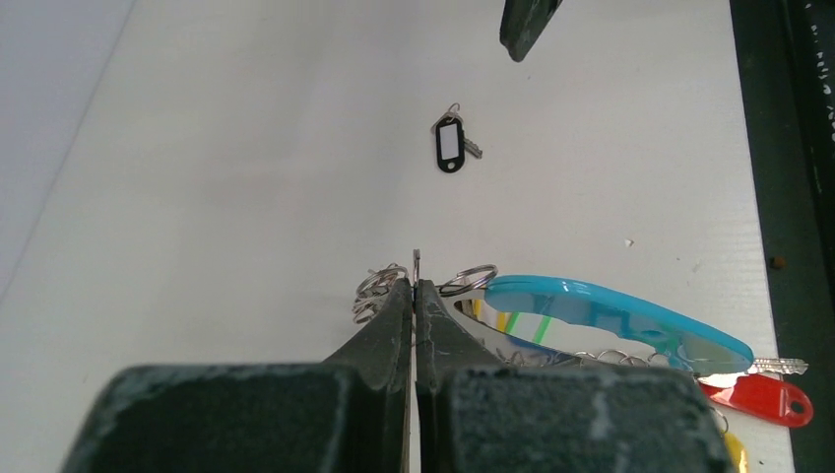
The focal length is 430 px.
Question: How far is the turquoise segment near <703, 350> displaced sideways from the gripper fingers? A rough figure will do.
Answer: right: 11 cm

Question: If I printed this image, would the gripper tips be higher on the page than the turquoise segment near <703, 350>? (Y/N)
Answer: Y

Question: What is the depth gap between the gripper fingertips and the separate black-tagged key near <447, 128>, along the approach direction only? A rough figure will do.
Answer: 20 cm

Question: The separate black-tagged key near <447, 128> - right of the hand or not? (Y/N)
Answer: Y

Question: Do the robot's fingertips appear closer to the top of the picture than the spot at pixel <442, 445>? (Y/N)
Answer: Y

